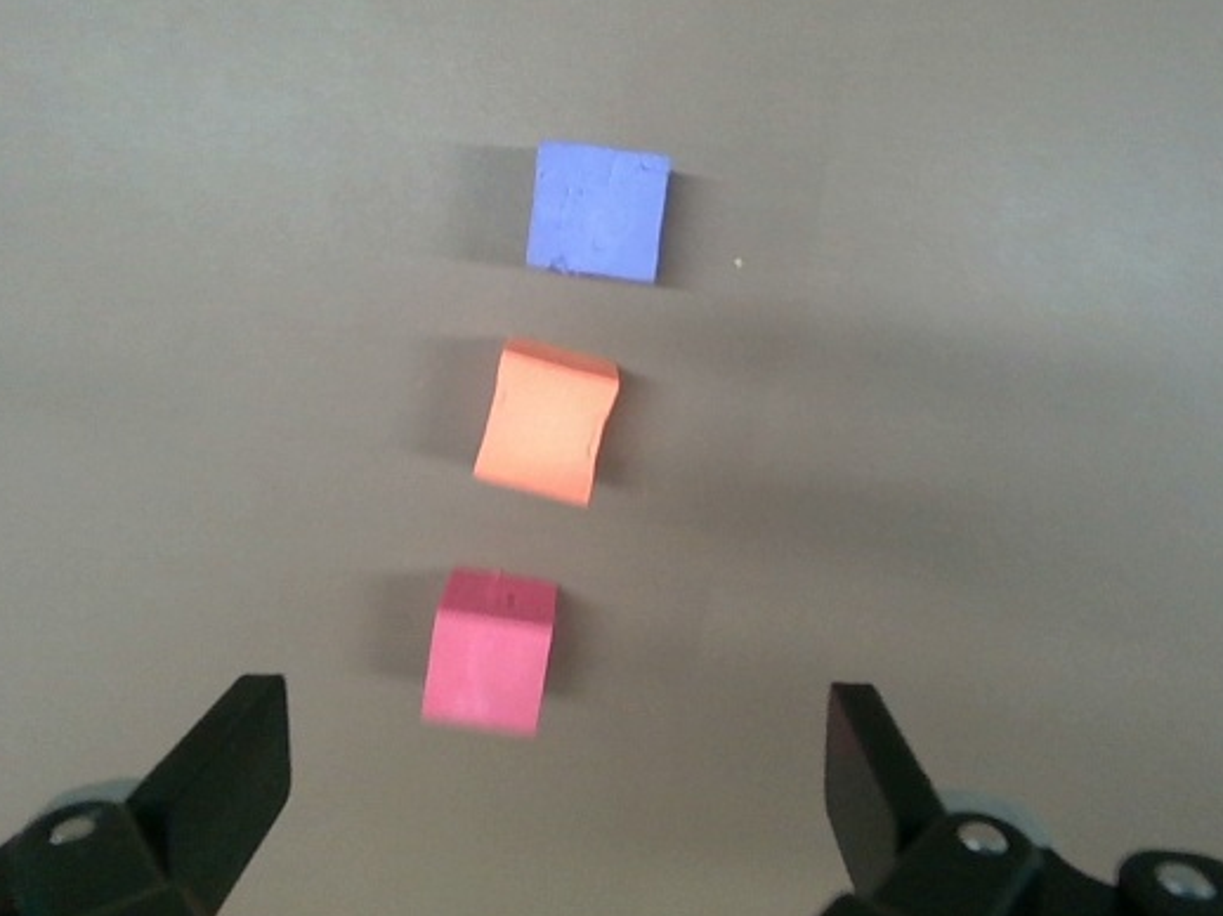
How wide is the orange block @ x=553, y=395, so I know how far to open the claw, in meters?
About 0.056 m.
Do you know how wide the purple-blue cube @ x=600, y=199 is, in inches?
About 2.4 in.
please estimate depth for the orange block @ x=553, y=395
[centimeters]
About 45.4 cm.
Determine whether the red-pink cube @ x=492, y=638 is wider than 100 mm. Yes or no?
No.
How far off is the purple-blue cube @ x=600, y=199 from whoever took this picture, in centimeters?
About 42.8 cm.
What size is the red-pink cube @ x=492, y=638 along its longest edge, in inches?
About 3.3 in.
